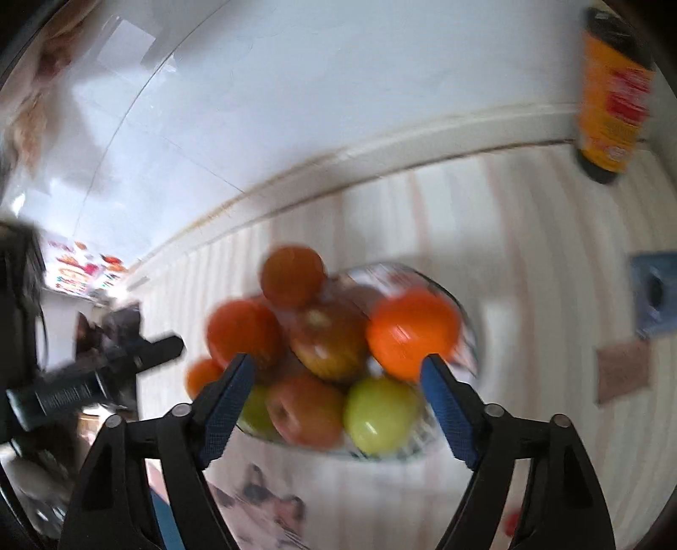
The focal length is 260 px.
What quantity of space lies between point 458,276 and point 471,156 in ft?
0.422

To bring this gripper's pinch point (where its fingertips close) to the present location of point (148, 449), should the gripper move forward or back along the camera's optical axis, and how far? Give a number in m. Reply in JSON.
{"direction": "back", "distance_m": 0.075}

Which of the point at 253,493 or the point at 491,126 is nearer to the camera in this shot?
the point at 491,126

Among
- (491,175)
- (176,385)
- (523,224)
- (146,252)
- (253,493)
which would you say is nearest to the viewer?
(523,224)

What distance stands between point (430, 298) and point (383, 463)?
0.504 ft

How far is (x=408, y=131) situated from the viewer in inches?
8.32

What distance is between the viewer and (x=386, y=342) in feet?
0.526

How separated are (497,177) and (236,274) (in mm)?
336

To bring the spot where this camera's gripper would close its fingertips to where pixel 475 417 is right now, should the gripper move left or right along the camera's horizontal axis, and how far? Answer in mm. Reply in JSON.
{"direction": "right", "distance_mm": 42}

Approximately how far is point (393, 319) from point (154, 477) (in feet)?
2.223

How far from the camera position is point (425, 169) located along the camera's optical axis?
0.785ft

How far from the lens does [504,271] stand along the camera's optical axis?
0.183 meters

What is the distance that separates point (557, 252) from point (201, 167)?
1.206 ft

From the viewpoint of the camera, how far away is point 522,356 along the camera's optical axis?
161 millimetres

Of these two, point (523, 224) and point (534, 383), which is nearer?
point (534, 383)

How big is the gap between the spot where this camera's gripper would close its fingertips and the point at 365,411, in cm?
5.6

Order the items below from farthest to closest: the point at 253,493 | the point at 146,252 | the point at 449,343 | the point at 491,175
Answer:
the point at 146,252 > the point at 253,493 > the point at 491,175 > the point at 449,343

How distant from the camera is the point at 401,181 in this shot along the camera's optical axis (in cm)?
25.0

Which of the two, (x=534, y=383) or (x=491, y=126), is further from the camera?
(x=491, y=126)

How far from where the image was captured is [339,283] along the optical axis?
0.755ft

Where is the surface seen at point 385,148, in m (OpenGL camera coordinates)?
(0.047, 0.136, -0.229)

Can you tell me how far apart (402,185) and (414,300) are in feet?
0.478

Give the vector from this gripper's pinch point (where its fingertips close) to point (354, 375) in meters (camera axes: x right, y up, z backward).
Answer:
(0.012, -0.029, -0.058)

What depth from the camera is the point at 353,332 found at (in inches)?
7.13

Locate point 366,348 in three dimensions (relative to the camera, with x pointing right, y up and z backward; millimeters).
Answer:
(21, -44, -183)

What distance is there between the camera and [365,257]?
252 mm

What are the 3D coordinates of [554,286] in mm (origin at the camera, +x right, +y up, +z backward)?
(177, 1, -158)
